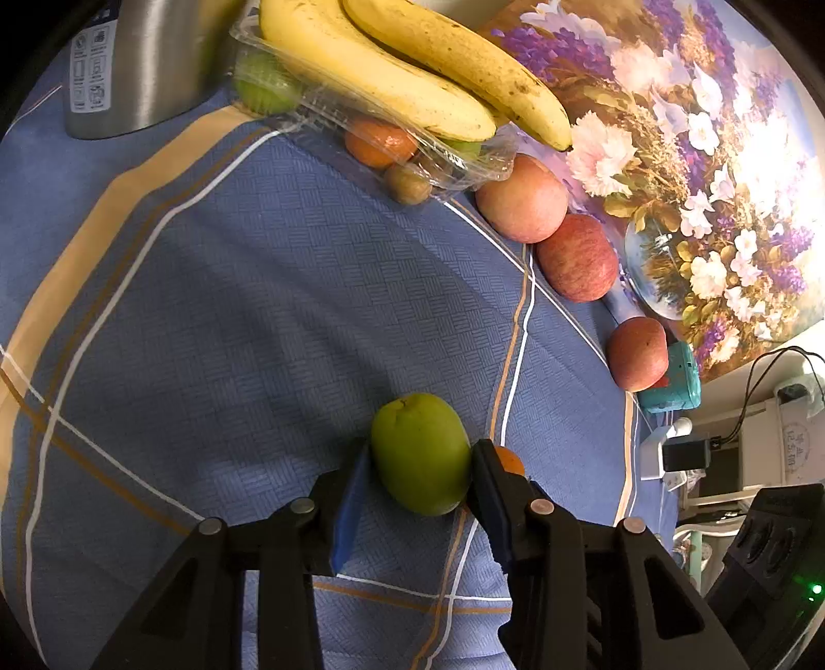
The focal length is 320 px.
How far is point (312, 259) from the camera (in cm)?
13.3
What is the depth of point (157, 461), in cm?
8.0
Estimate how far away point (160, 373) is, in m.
0.087
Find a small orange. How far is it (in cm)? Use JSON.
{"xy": [385, 145], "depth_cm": 14.6}
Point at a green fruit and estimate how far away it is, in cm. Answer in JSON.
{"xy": [419, 438], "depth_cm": 10.9}
